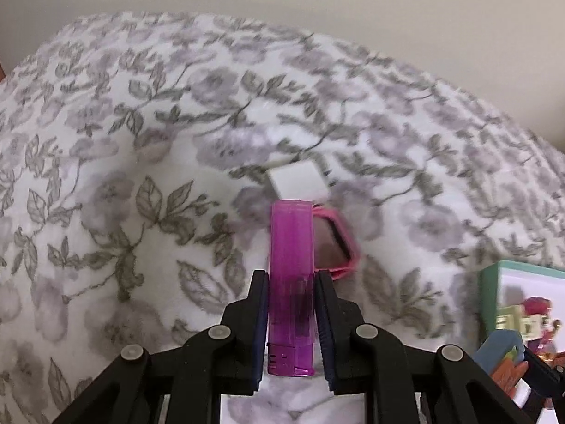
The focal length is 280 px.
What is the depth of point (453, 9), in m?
0.30
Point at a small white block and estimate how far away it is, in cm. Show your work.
Pixel: (298, 179)
Opposite edges: (275, 191), (324, 178)
Size in the image = √((324 - 275)² + (191 - 178)²) = 51 px
True size ≈ 4.3 cm
Depth = focal length · true size / size in the image = 280 · 4.3 / 51 = 23.6 cm
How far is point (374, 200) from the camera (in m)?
0.26
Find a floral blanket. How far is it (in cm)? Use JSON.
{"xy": [95, 212], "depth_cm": 21.7}
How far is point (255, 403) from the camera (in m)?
0.17
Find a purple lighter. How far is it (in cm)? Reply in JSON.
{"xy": [293, 254], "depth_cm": 12.0}
